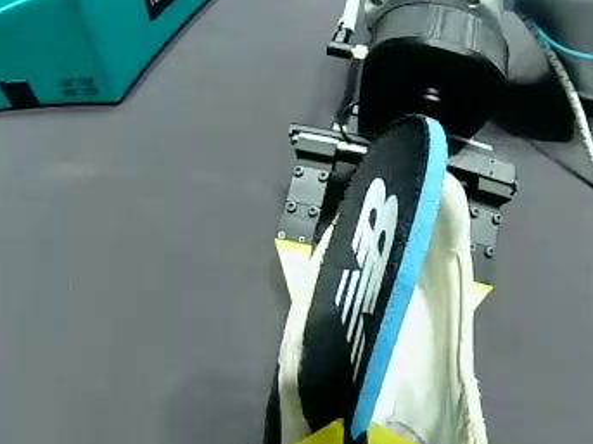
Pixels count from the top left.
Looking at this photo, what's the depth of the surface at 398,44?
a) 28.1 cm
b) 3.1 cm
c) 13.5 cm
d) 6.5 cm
c) 13.5 cm
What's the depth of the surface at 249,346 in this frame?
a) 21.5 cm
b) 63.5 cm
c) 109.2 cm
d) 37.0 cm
a) 21.5 cm
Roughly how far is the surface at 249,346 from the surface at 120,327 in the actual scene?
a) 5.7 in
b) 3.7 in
b) 3.7 in
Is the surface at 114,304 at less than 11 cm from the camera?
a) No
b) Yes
a) No
